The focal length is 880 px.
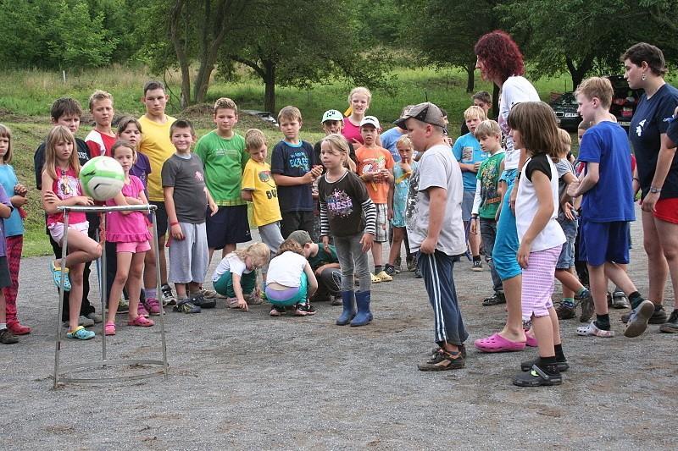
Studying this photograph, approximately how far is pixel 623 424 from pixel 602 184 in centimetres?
269

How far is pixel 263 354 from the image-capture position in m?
6.89

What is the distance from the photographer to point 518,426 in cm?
481

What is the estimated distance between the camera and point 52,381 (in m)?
6.23

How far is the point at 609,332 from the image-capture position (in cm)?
696

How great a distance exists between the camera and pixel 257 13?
42656 millimetres

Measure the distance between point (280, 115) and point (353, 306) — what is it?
2.59 metres

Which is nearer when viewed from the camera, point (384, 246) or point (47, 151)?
point (47, 151)

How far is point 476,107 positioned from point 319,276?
306 centimetres

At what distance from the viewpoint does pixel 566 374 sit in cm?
586

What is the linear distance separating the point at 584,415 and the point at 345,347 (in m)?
2.43

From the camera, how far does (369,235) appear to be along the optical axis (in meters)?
7.67

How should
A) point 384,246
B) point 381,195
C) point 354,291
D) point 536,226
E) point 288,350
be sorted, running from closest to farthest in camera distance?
point 536,226 → point 288,350 → point 354,291 → point 381,195 → point 384,246

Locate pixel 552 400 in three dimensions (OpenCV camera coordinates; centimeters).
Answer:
(128, 105, 528)

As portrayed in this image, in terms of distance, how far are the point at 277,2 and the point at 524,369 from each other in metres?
38.1

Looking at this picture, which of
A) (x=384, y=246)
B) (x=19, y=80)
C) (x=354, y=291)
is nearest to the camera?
(x=354, y=291)

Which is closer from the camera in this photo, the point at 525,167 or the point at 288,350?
the point at 525,167

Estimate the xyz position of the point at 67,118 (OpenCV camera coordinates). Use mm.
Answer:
(-2567, -1009, 8320)

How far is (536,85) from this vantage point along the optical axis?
51.4 m

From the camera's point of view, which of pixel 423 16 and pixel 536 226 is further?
pixel 423 16

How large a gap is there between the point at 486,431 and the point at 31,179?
49.2ft

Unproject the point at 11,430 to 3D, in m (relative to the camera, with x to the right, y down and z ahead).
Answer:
(-1.88, 1.17, 5.04)

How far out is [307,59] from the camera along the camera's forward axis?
136 ft
